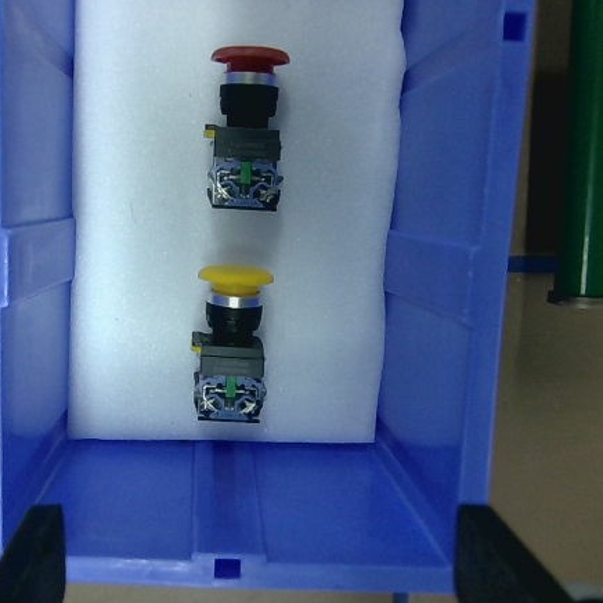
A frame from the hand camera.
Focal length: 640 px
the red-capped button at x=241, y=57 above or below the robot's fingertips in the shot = above
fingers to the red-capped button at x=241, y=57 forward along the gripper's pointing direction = 158 mm
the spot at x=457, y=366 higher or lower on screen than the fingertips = higher
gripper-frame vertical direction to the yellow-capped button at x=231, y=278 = up
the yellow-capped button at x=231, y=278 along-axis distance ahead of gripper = 165 mm
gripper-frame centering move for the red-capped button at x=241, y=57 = left: 1 mm, up: 148 mm
